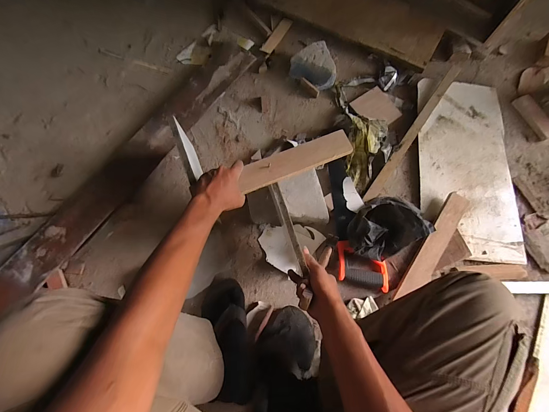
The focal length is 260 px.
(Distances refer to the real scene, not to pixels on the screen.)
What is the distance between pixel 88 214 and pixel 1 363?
1.771 feet

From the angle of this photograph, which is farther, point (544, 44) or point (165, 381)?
point (544, 44)

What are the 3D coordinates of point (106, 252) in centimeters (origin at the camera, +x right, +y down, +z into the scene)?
(-45.9, 12.8, 71.8)

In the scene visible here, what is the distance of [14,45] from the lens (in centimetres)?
91.9

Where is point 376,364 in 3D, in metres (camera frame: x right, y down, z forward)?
(0.140, 0.218, 0.363)

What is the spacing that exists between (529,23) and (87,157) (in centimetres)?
149.3

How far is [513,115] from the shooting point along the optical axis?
0.807 m

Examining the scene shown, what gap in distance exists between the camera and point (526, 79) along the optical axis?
842 millimetres

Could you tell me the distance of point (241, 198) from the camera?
1.722 feet

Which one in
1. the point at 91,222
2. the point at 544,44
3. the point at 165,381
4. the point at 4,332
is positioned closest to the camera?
the point at 4,332

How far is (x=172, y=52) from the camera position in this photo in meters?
0.908

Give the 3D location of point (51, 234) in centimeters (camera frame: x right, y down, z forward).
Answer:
(-57.8, 7.3, 68.2)

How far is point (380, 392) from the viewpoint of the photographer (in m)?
0.329

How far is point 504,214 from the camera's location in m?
0.725

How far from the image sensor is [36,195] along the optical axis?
0.769 metres

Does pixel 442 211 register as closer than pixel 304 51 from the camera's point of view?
Yes

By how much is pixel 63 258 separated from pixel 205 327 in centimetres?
44.5

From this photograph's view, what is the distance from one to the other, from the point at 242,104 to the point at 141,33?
0.460 m

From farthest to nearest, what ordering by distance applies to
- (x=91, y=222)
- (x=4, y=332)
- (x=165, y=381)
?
(x=91, y=222), (x=165, y=381), (x=4, y=332)

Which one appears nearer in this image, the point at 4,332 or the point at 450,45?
the point at 4,332

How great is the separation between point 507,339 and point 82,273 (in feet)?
2.969

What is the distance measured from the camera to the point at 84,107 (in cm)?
84.8

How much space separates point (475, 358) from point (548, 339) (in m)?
0.517
